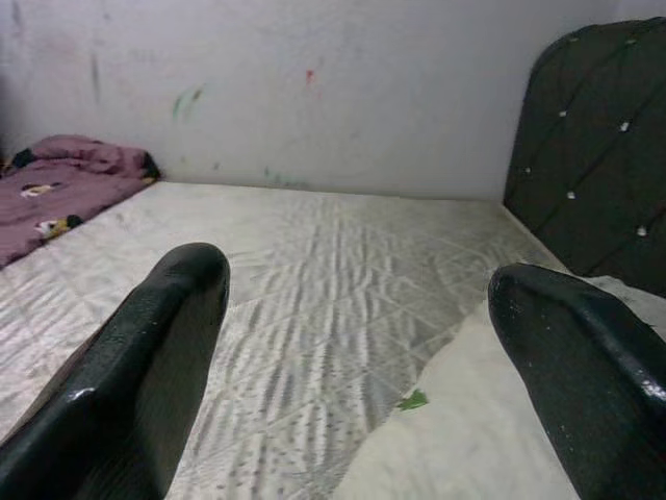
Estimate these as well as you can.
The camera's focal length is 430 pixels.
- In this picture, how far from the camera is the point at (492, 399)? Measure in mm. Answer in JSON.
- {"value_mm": 419}
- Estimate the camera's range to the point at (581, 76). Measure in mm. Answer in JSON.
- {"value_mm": 1008}
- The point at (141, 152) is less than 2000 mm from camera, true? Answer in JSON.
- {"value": true}
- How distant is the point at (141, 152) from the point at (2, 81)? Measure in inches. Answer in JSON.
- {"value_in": 20.7}
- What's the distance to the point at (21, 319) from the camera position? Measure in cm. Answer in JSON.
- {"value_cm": 73.9}
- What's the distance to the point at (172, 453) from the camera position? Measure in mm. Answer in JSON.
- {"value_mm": 75}
